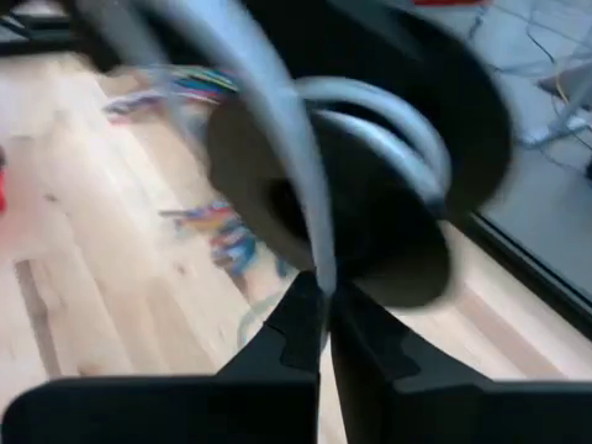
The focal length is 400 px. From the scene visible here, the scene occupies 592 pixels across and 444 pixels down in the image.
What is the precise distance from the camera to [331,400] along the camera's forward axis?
25.2 centimetres

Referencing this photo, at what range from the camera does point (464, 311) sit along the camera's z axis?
1.059 ft

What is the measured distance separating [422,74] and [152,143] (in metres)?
0.367

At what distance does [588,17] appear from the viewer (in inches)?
149.42

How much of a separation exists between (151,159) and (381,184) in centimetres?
34.5

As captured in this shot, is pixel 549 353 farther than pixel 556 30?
No

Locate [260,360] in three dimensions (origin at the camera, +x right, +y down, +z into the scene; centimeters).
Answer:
(-0.5, 2.1, 6.1)

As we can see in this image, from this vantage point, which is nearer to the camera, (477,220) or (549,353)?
(549,353)

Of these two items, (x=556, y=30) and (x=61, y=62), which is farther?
(x=556, y=30)

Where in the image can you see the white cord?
[305, 185]

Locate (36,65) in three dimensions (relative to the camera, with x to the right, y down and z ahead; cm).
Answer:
(-31.1, -18.6, 46.6)

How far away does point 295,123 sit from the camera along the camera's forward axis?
0.076 metres

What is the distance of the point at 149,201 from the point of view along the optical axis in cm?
34.4

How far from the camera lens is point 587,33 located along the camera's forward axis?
3465 millimetres

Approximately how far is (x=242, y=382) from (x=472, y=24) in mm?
3989

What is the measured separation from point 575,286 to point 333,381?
0.761 ft

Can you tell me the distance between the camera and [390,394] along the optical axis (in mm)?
58

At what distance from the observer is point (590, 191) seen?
1957 mm
